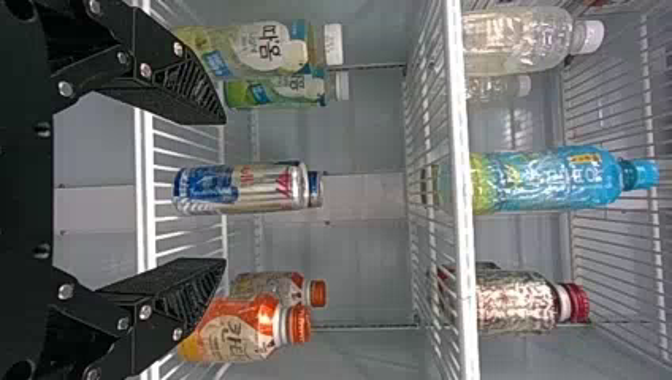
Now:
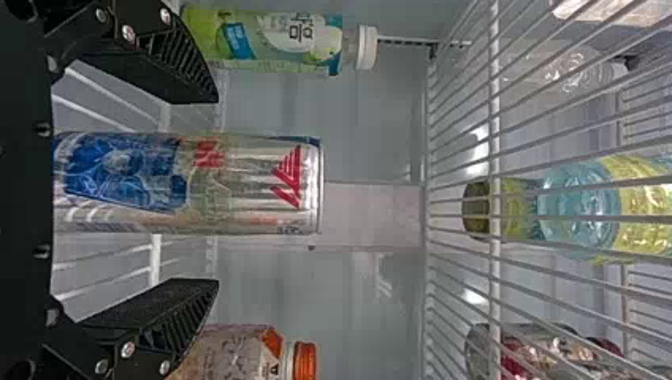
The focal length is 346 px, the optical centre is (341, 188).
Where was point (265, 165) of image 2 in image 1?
[272, 177]
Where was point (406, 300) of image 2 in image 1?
[398, 256]
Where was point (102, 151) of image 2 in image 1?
[199, 177]
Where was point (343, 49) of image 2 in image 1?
[325, 91]
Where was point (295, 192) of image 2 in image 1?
[286, 189]
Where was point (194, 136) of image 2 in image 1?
[239, 166]
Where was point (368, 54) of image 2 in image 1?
[343, 91]
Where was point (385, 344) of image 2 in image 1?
[385, 288]
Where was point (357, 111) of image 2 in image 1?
[352, 121]
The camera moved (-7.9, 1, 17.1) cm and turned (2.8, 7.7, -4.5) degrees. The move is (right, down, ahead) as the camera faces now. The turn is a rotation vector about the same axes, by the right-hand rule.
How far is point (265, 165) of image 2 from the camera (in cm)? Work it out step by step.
Same point in image 1: (272, 177)
Lens distortion: small
Without the rotation = (272, 177) rotated by (-2.8, -7.7, 4.5) degrees = (223, 186)
Parallax in x = 223 - 265 = -42 px
Pixels from centre = 223 - 341 = -118 px
Depth = (focal length × move right - pixels from centre × move ahead) / parallax = (346 × (-7.9) - (-118) × 17.1) / (-42) = (-2733.4 - (-2017.8)) / (-42) = -715.6 / (-42) = 17.0 cm
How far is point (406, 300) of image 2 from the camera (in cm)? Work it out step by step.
Same point in image 1: (398, 256)
Lens distortion: small
Without the rotation = (398, 256) rotated by (-2.8, -7.7, 4.5) degrees = (345, 275)
Parallax in x = 345 - 406 = -61 px
Pixels from centre = 345 - 341 = 4 px
Depth = (focal length × move right - pixels from centre × move ahead) / parallax = (346 × (-7.9) - 4 × 17.1) / (-61) = (-2733.4 - 68.4) / (-61) = -2801.8 / (-61) = 45.9 cm
